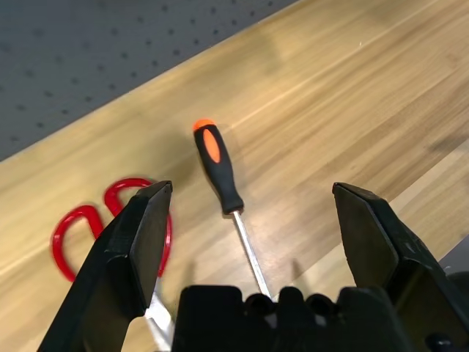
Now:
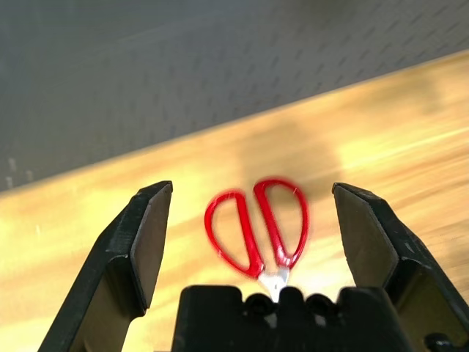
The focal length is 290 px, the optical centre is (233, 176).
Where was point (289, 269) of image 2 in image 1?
[158, 278]
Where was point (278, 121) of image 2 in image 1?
[120, 112]
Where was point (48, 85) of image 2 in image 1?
out of view
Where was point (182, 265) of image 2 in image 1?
[35, 315]
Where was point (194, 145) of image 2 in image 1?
[23, 164]
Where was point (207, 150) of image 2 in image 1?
[41, 166]
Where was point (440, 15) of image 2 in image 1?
out of view
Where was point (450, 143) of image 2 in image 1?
[292, 100]
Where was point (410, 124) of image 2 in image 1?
[255, 88]
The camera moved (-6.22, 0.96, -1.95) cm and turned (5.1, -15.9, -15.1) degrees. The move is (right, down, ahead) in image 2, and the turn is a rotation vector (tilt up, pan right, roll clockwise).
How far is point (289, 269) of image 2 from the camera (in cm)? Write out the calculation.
Match in image 1: (158, 278)
Lens distortion: small
Corrected for the turn = (158, 278) rotated by (-5.1, 15.9, 15.1) degrees = (211, 290)
Disparity in x = 211 - 289 = -78 px
Pixels from centre = 211 - 233 = -22 px
Depth = (focal length * move right - pixels from centre * move ahead) / disparity = (290 * (-6.22) - (-22) * (-1.95)) / (-78) = (-1803.8 - 42.9) / (-78) = -1846.7 / (-78) = 23.7 cm
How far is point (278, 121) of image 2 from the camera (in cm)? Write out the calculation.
Match in image 1: (120, 112)
Lens distortion: small
Corrected for the turn = (120, 112) rotated by (-5.1, 15.9, 15.1) degrees = (221, 126)
Disparity in x = 221 - 278 = -57 px
Pixels from centre = 221 - 233 = -12 px
Depth = (focal length * move right - pixels from centre * move ahead) / disparity = (290 * (-6.22) - (-12) * (-1.95)) / (-57) = (-1803.8 - 23.4) / (-57) = -1827.2 / (-57) = 32.1 cm
